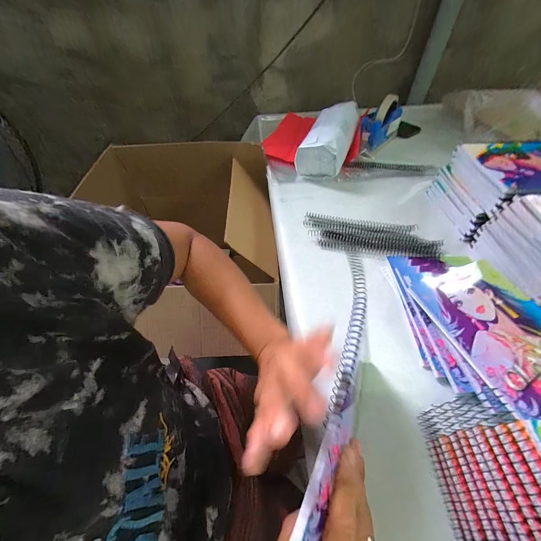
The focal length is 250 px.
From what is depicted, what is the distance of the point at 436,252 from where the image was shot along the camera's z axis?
1.497 feet

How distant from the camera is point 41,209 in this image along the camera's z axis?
169 mm

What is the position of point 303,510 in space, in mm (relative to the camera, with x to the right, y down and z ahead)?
(21, 150, 155)

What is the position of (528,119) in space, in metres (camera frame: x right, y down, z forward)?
(0.613, -0.358, 0.591)

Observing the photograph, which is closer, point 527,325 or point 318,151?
point 527,325

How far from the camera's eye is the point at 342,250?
47.2cm

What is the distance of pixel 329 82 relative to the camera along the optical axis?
3.387 feet

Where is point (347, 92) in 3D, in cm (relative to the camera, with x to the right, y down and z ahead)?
(34.8, -80.3, 112.3)

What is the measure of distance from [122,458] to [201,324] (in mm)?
391

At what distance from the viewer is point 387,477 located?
11.08 inches

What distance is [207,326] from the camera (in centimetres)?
58.0

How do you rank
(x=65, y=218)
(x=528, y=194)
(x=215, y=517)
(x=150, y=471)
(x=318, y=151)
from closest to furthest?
(x=65, y=218)
(x=150, y=471)
(x=215, y=517)
(x=528, y=194)
(x=318, y=151)

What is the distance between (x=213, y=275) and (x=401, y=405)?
0.937ft

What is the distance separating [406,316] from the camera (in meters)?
0.380

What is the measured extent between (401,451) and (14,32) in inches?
52.28

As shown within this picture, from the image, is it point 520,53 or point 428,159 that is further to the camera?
point 520,53

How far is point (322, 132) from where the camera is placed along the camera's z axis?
0.567 meters

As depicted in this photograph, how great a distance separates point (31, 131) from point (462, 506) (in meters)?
1.505

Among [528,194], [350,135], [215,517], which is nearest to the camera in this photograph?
[215,517]

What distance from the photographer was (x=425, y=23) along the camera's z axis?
80.1 cm

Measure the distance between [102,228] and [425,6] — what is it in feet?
3.721

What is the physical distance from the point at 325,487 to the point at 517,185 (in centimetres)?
51.3

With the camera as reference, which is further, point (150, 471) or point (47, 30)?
point (47, 30)
